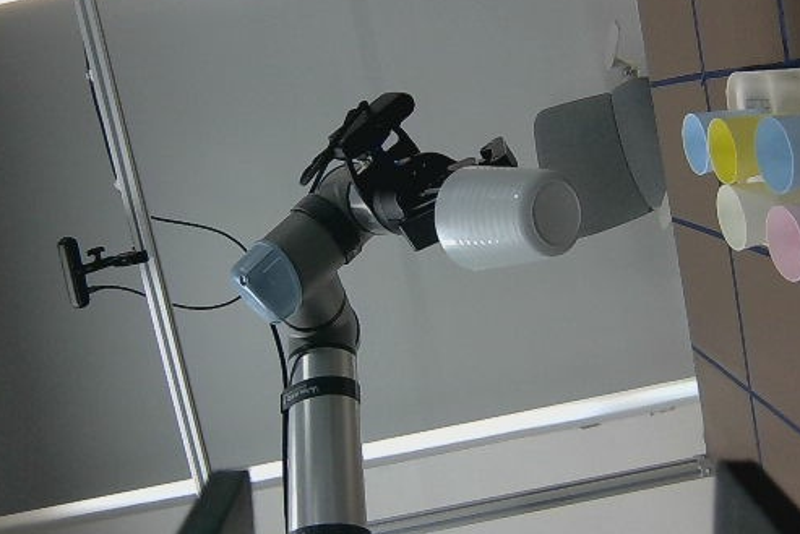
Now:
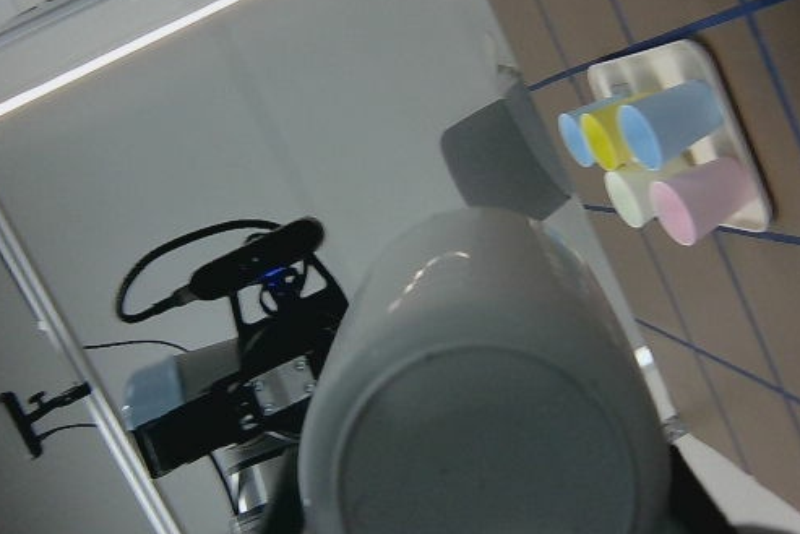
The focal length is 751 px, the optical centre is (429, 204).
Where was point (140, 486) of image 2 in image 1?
[170, 364]
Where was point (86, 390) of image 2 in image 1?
[143, 258]
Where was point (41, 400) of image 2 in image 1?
[99, 255]
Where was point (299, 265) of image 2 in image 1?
moved
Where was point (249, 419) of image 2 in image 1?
moved
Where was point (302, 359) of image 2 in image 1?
moved
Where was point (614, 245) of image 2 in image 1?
[691, 269]
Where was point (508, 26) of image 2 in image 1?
[650, 14]
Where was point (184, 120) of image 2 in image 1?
[294, 30]
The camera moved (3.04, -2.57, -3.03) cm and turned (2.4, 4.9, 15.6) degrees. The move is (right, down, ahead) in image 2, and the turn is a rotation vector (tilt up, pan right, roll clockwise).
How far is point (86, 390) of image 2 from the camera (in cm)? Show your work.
In image 1: (143, 258)
Lens distortion: small
Corrected for the turn = (143, 258) rotated by (-2.4, -4.9, -15.6) degrees = (96, 379)
Shift in y = 379 − 390 = -11 px
Pixels from centre = 379 − 204 = 175 px
Depth = (focal length × move down − pixels from centre × move ahead) ÷ shift = (751 × (-2.57) − 175 × (-3.03)) ÷ (-11) = (-1930.07 − (-530.25)) ÷ (-11) = -1399.82 ÷ (-11) = 127.3 cm
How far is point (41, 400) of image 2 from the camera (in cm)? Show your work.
In image 1: (99, 255)
Lens distortion: small
Corrected for the turn = (99, 255) rotated by (-2.4, -4.9, -15.6) degrees = (50, 389)
Shift in y = 389 − 400 = -11 px
Pixels from centre = 389 − 204 = 185 px
Depth = (focal length × move down − pixels from centre × move ahead) ÷ shift = (751 × (-2.57) − 185 × (-3.03)) ÷ (-11) = (-1930.07 − (-560.55)) ÷ (-11) = -1369.52 ÷ (-11) = 124.5 cm
